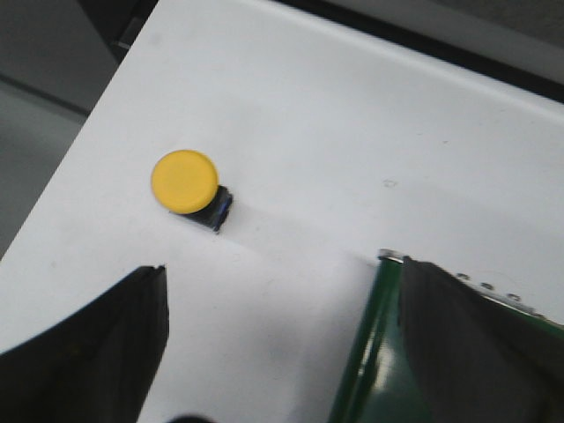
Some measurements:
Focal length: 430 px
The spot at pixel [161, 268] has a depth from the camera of 11 centimeters.
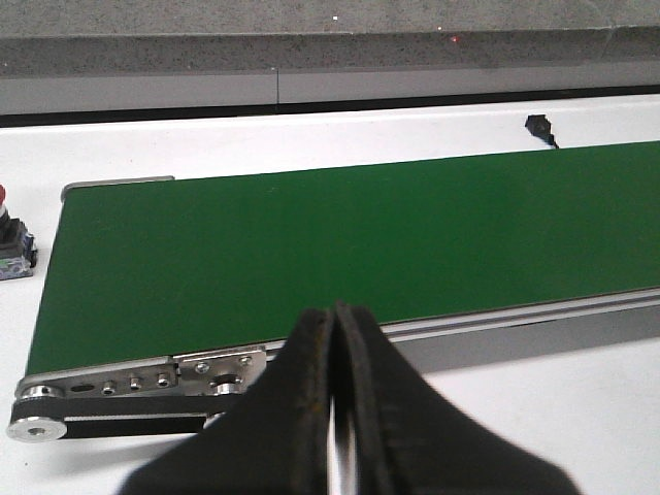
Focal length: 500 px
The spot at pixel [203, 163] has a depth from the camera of 51 centimeters.
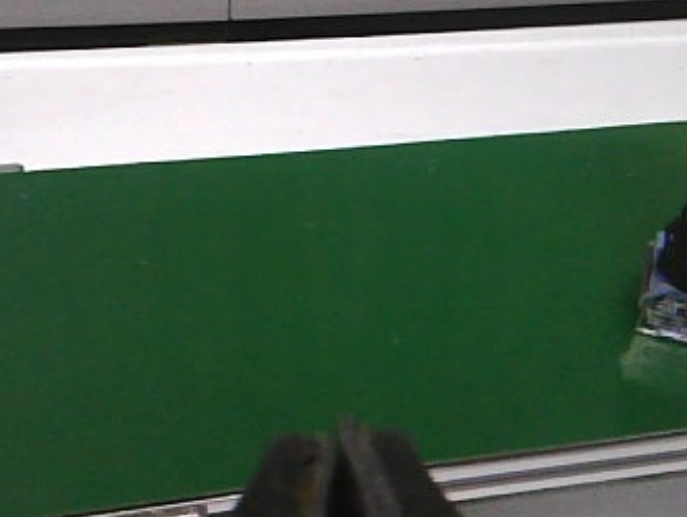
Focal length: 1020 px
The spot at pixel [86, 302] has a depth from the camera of 34 centimeters.
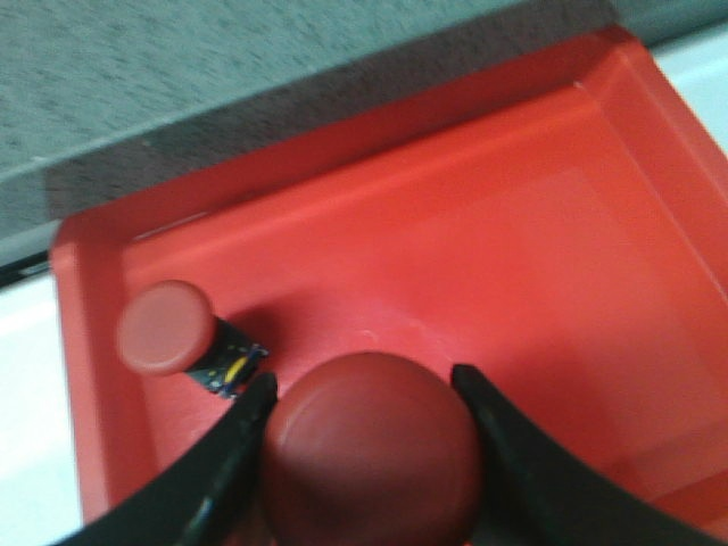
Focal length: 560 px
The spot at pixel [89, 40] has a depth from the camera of 25 centimeters.
